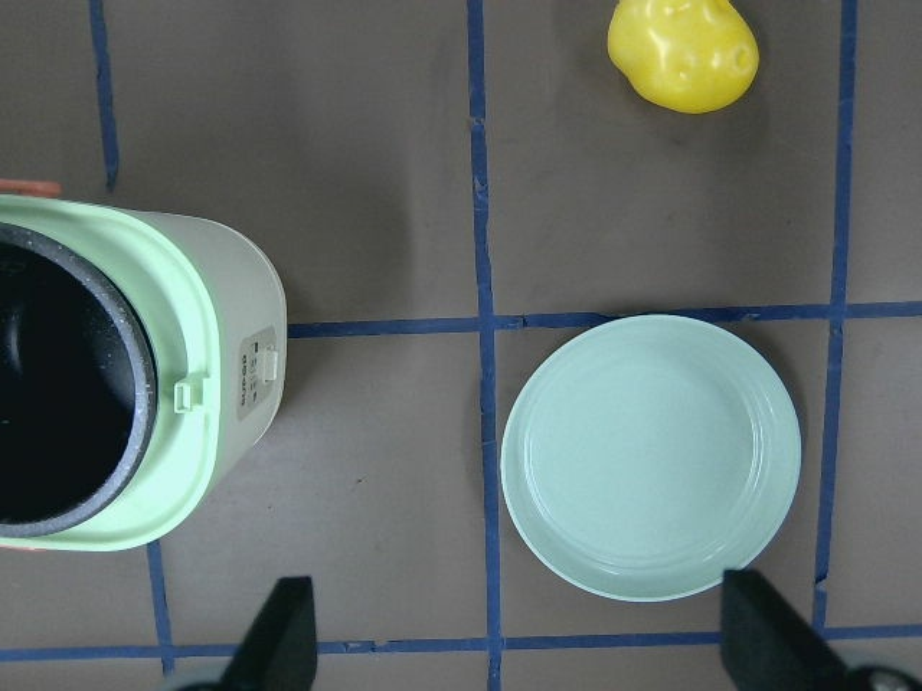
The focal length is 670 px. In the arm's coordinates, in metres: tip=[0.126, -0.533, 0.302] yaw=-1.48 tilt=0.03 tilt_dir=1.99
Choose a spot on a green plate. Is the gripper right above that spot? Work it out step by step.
Green plate: at (651, 464)
Going straight down, the gripper lands at: (493, 384)
Gap right in the picture: about 0.109 m
Gap up in the picture: about -0.057 m
Picture right, in the arm's axes = (cos(yaw), sin(yaw)) = (cos(-1.48), sin(-1.48)) = (0.091, -0.996)
Picture up, in the arm's axes = (-sin(yaw), cos(yaw)) = (0.996, 0.091)
Move = gap right * picture right + gap up * picture up = 0.109 * (0.091, -0.996) + (-0.057) * (0.996, 0.091) = (-0.047, -0.114) m
Goal = tip + move = (0.126, -0.533) + (-0.047, -0.114) = (0.079, -0.647) m
Distance to move = sqrt((-0.047)^2 + (-0.114)^2) = 0.123 m
Lined up (within 0.02 m)? 0.123 >= 0.02, so no
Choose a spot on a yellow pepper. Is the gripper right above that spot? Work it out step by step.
Yellow pepper: at (686, 53)
Going straight down, the gripper lands at: (493, 384)
Gap right in the picture: about 0.114 m
Gap up in the picture: about 0.201 m
Picture right, in the arm's axes = (cos(yaw), sin(yaw)) = (cos(-1.48), sin(-1.48)) = (0.091, -0.996)
Picture up, in the arm's axes = (-sin(yaw), cos(yaw)) = (0.996, 0.091)
Move = gap right * picture right + gap up * picture up = 0.114 * (0.091, -0.996) + 0.201 * (0.996, 0.091) = (0.211, -0.095) m
Goal = tip + move = (0.126, -0.533) + (0.211, -0.095) = (0.337, -0.628) m
Distance to move = sqrt(0.211^2 + (-0.095)^2) = 0.231 m
Lined up (within 0.02 m)? 0.231 >= 0.02, so no
